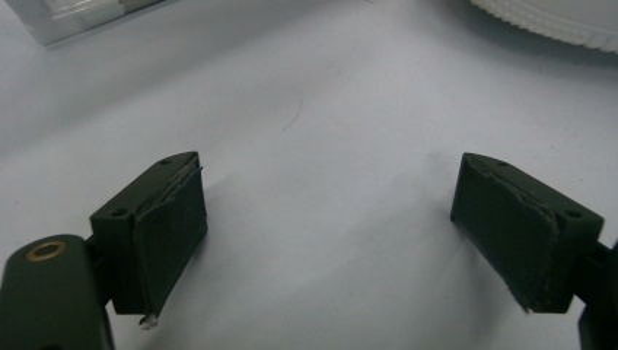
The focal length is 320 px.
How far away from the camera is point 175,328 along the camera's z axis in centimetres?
8.8

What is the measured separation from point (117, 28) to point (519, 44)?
0.177m

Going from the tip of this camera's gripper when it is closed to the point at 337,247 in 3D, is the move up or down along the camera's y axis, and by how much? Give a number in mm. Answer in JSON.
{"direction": "down", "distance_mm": 21}

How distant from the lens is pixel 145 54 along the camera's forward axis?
13.1 centimetres

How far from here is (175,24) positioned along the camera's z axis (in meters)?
0.139

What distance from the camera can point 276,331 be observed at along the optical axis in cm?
8.8

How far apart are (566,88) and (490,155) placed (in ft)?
0.166

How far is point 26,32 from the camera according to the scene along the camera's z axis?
135 mm

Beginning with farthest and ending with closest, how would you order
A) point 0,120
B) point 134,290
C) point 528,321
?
point 0,120, point 528,321, point 134,290

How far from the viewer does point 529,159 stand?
0.114 meters

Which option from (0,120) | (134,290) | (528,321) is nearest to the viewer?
(134,290)

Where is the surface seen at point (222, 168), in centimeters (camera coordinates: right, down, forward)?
(-3.0, -0.2, 11.0)

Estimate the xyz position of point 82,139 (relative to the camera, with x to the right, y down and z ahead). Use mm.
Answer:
(-82, -13, 113)

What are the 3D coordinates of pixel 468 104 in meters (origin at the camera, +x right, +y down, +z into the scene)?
(0.063, -0.028, 0.124)

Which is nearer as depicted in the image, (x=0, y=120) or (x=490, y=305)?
(x=490, y=305)

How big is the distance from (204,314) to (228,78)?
0.285 ft

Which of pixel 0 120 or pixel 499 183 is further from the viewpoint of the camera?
pixel 0 120

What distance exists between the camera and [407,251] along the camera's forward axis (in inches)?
3.90

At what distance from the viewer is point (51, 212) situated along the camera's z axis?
0.334 ft

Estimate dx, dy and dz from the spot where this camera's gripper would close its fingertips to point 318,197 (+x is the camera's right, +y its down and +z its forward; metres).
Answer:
(-0.007, 0.006, -0.006)

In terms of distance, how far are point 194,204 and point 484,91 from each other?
0.386 feet

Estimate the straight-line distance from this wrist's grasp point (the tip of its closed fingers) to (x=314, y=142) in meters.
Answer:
0.016

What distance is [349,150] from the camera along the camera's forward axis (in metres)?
0.114

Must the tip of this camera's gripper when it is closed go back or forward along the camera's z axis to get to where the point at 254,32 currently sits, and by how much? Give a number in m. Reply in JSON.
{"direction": "forward", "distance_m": 0.026}

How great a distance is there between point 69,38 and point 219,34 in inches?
2.49

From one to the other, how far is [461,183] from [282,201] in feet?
0.178

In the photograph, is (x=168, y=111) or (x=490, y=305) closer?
(x=490, y=305)
